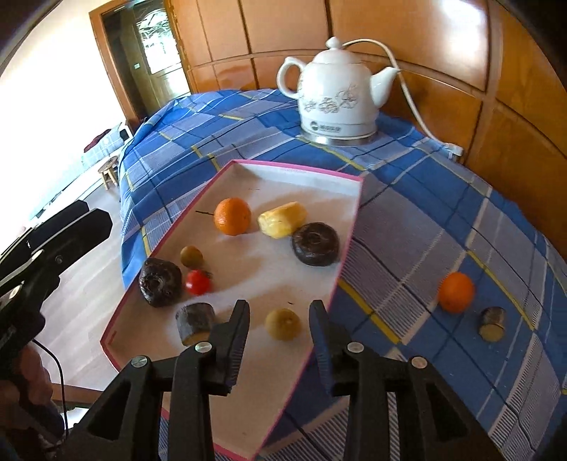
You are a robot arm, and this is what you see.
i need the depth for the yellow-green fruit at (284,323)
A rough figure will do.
6 inches.
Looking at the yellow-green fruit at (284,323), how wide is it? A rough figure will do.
1 inch.
